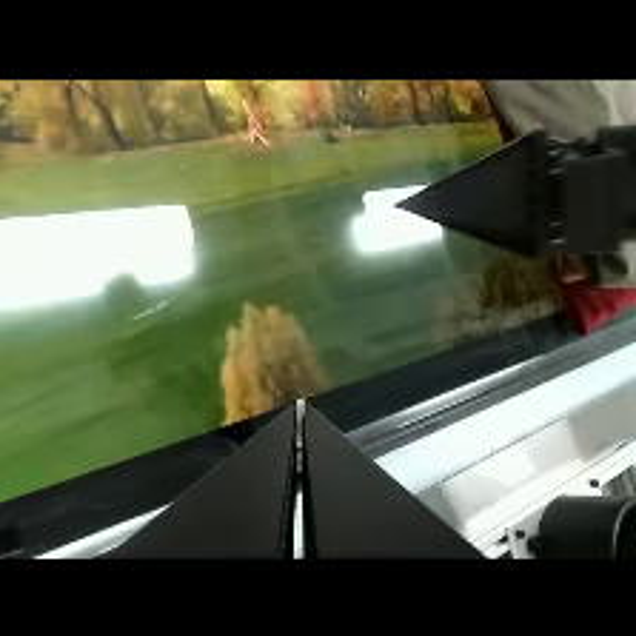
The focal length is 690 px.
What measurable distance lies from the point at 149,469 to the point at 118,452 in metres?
0.023

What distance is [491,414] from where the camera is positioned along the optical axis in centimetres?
59.1

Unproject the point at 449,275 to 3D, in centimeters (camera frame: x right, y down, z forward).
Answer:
(11.2, -3.6, 58.9)

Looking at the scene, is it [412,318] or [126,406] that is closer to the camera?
[126,406]

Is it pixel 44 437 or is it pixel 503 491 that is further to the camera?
pixel 503 491

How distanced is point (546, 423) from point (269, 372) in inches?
11.77

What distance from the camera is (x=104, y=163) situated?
41.9cm

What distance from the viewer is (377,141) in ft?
1.847

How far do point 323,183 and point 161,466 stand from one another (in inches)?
9.54

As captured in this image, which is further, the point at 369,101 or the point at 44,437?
the point at 369,101

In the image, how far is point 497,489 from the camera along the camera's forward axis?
58.0cm

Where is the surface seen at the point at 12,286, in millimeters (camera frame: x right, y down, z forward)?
(-170, -18, 377)

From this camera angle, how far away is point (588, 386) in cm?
68.1

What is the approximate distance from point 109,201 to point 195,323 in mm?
93

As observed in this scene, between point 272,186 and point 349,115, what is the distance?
0.104m

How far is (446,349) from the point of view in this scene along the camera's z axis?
57.5cm

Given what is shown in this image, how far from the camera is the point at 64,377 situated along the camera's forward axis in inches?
15.18

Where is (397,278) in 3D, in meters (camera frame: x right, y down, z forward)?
(0.064, -0.032, 0.553)

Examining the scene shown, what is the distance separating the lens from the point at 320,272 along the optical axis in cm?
50.7

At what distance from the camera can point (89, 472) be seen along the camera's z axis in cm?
38.7

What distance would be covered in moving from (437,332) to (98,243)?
28.8 centimetres
